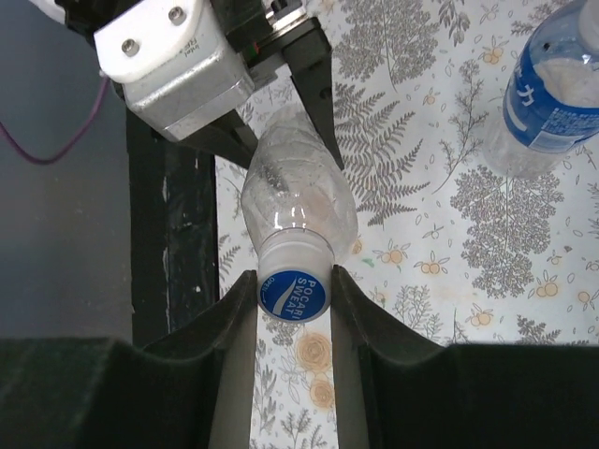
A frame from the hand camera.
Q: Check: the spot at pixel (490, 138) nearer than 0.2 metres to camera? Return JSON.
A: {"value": false}
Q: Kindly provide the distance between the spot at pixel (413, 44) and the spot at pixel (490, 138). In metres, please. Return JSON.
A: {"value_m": 0.128}
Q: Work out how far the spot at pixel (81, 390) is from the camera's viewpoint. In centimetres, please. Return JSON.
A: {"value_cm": 3.2}
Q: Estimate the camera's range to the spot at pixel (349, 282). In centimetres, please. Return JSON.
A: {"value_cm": 12.6}
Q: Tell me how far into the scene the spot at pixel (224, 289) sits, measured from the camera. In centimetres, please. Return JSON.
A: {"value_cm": 41.3}
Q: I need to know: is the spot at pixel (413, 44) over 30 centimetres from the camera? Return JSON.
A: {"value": true}
